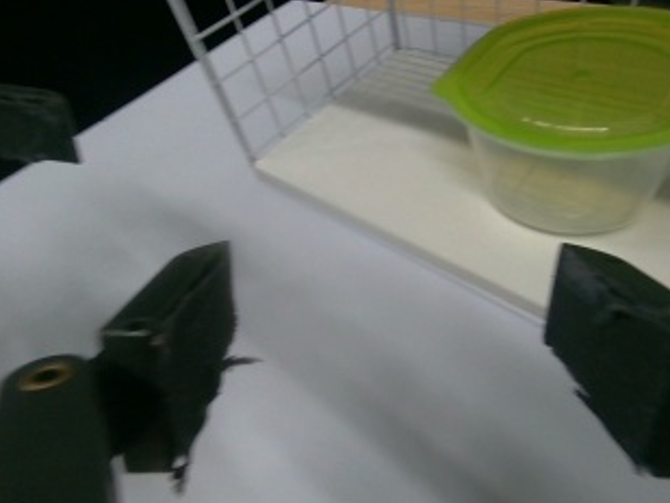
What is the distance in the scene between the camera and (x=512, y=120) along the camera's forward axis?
0.175 m

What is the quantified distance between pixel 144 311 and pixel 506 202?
7.18 inches

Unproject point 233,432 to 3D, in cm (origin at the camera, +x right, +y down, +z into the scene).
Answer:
(-4.4, 7.8, 20.3)

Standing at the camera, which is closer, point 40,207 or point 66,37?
point 40,207

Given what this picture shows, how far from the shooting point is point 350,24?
0.447 meters

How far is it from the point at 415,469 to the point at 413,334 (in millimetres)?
58

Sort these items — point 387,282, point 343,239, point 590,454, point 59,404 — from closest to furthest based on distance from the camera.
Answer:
point 59,404
point 590,454
point 387,282
point 343,239

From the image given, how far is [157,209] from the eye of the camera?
0.327 meters

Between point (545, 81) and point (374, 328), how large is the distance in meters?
0.129

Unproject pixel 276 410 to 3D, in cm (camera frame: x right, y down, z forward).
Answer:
(-2.5, 6.9, 20.5)

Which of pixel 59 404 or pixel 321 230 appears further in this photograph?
pixel 321 230

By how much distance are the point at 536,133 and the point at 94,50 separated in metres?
0.509

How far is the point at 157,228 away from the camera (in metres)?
0.312

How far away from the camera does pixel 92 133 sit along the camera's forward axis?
0.432 metres

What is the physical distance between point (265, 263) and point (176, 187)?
0.380 feet

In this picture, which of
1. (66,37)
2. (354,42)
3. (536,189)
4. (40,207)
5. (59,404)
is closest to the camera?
(59,404)

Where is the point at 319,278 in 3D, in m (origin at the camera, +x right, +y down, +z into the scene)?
(-0.008, 0.014, 0.249)

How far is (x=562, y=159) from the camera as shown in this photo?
167 millimetres

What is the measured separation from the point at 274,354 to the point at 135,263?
0.124 metres

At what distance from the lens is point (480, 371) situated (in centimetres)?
19.3

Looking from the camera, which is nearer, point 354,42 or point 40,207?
point 40,207

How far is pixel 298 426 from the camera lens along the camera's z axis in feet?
0.648

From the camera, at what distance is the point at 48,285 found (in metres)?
0.301
